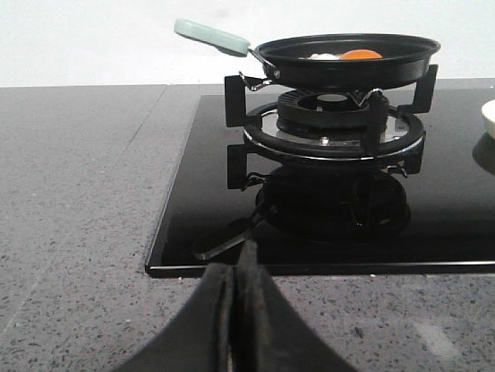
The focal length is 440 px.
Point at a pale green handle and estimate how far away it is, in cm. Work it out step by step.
Pixel: (211, 37)
Edge pixels: (174, 23), (249, 51)
Size in the image = sqrt((249 - 174)**2 + (51 - 23)**2) = 80 px
Real size ~ 6.4 cm
Distance = focal length * real size / size in the image = 440 * 6.4 / 80 = 35.2 cm
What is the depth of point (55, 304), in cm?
22.7
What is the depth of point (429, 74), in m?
0.447
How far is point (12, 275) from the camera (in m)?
0.250
